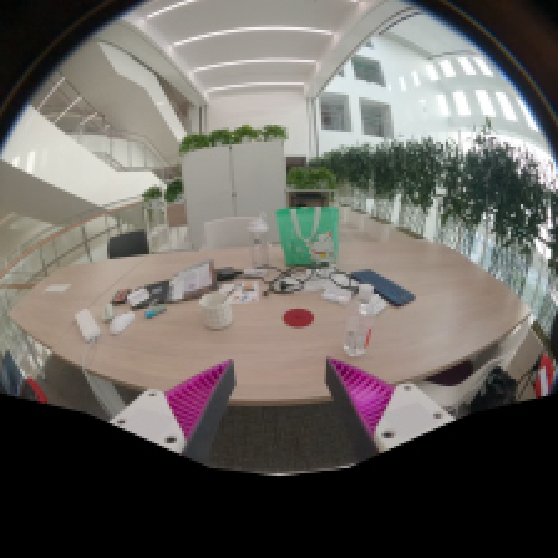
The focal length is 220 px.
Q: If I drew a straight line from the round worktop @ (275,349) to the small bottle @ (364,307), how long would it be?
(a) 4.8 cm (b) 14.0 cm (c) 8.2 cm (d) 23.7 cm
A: (d)
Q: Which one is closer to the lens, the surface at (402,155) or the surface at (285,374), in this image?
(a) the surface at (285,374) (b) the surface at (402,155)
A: (a)
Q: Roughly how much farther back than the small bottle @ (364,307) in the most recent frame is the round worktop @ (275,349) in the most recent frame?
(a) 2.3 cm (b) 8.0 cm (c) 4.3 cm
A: (b)
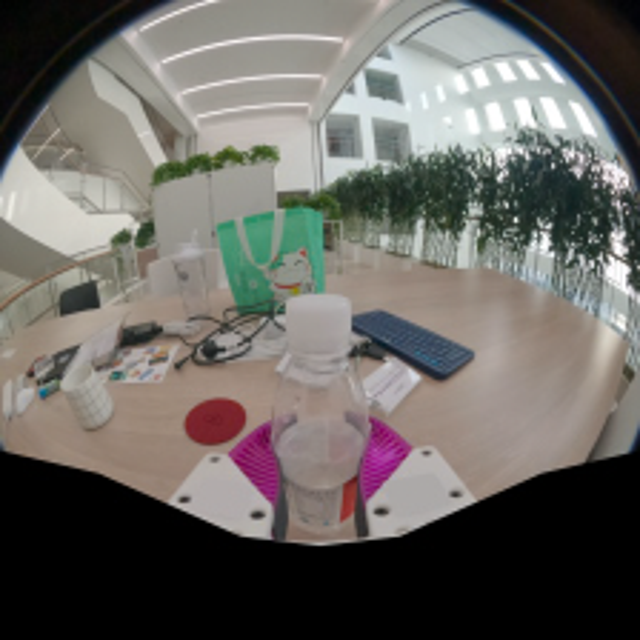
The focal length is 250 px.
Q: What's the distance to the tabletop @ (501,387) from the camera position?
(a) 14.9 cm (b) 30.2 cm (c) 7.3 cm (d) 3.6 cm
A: (b)
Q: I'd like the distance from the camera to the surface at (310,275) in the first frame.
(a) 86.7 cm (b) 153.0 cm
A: (a)
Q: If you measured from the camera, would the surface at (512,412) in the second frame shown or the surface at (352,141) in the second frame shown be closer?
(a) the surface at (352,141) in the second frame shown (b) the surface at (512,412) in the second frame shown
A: (b)
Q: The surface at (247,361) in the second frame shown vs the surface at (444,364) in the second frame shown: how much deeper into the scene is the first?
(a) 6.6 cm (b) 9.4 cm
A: (a)
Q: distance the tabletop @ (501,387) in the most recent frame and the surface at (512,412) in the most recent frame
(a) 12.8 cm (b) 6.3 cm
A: (b)
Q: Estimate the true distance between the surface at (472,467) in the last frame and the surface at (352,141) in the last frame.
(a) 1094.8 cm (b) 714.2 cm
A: (b)
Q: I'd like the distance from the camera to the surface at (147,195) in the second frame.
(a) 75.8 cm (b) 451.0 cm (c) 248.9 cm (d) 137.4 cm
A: (b)
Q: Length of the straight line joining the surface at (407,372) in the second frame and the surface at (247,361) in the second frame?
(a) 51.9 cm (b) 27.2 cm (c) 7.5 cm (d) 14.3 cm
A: (b)
